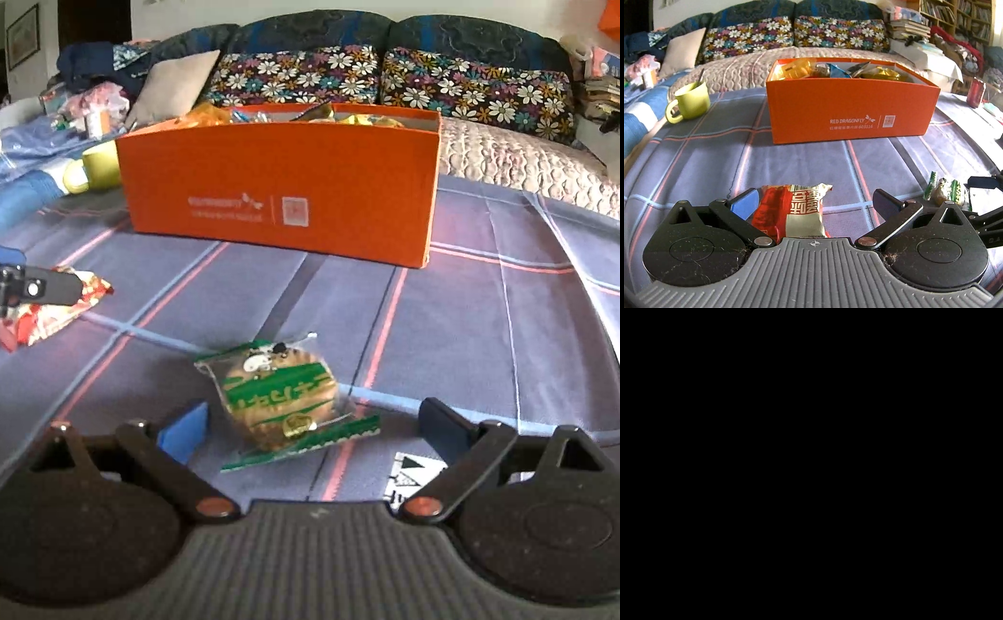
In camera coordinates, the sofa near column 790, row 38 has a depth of 1.081 m.
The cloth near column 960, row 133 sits 0.306 m from the camera.
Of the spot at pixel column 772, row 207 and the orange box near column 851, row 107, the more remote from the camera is the orange box near column 851, row 107.
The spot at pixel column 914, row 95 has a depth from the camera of 0.238 m.
